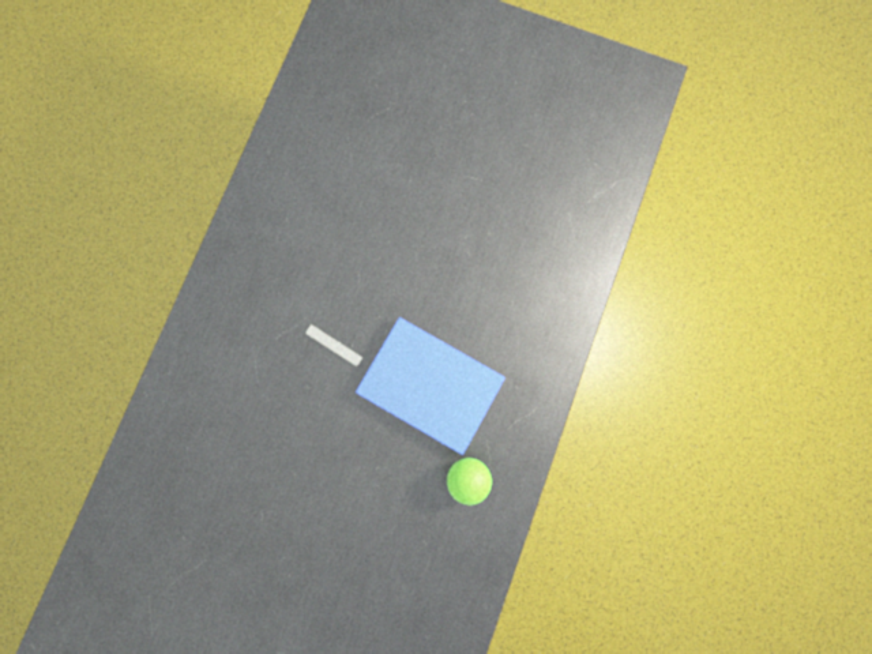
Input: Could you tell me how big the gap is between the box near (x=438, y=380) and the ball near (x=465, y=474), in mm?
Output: 6 mm
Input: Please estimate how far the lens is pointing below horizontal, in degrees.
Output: 84°
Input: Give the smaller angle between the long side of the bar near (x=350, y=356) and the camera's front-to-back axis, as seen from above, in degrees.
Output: 59°
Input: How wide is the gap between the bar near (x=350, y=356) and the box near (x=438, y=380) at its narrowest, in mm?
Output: 19 mm
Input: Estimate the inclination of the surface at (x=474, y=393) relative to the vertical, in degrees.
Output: 90°
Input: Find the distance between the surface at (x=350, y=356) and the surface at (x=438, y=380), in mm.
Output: 128 mm
